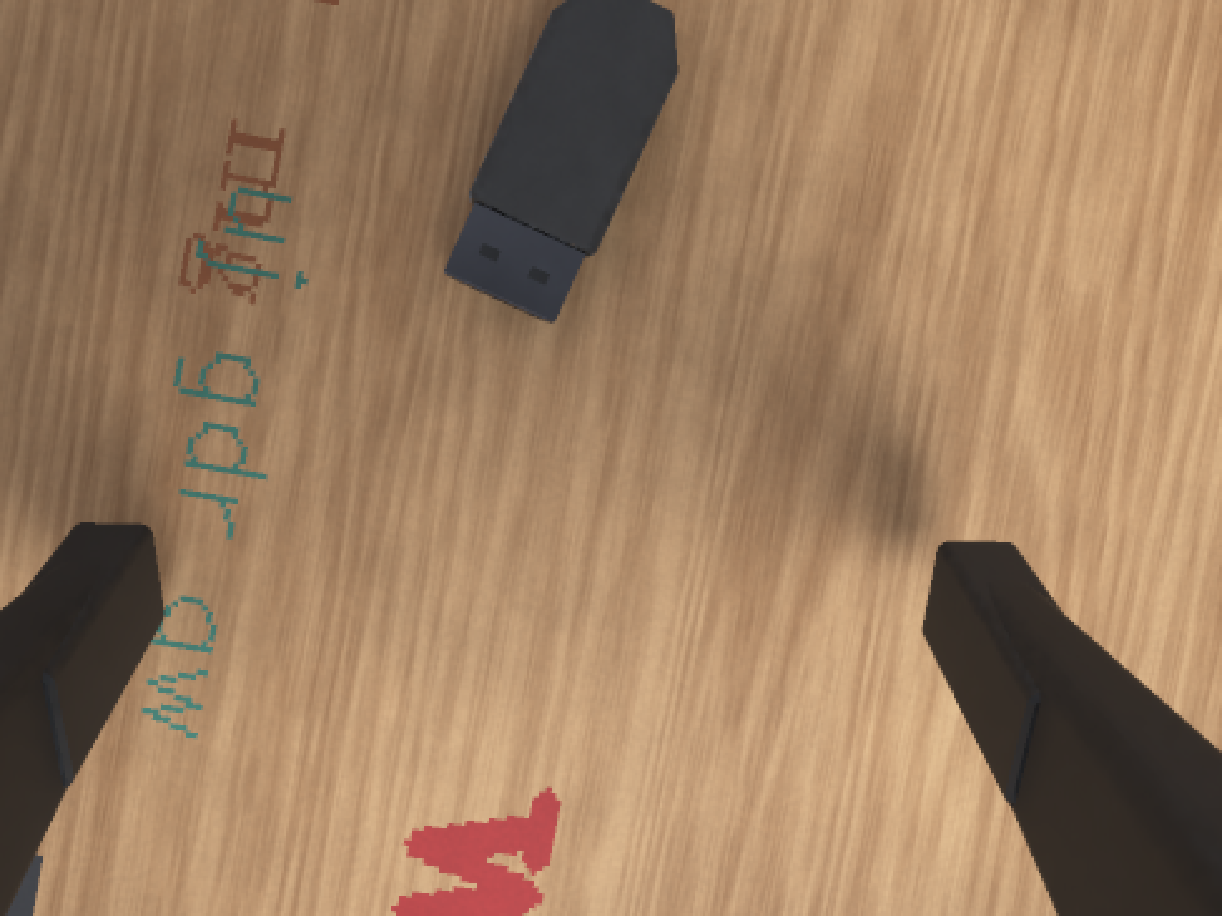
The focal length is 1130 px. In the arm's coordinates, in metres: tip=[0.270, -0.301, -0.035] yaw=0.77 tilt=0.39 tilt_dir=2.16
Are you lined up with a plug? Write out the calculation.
Plug: at (565, 146)
Where the gripper would land: (539, 564)
Gap right in the picture: about 0.001 m
Gap up in the picture: about 0.049 m
Picture right, in the arm's axes = (cos(yaw), sin(yaw)) = (cos(0.77), sin(0.77)) = (0.718, 0.696)
Picture up, in the arm's axes = (-sin(yaw), cos(yaw)) = (-0.696, 0.718)
Move = gap right * picture right + gap up * picture up = 0.001 * (0.718, 0.696) + 0.049 * (-0.696, 0.718) = (-0.033, 0.036) m
Goal = tip + move = (0.270, -0.301) + (-0.033, 0.036) = (0.237, -0.265) m
Length of the move = sqrt((-0.033)^2 + 0.036^2) = 0.049 m
Lined up (within 0.02 m)? 0.049 >= 0.02, so no
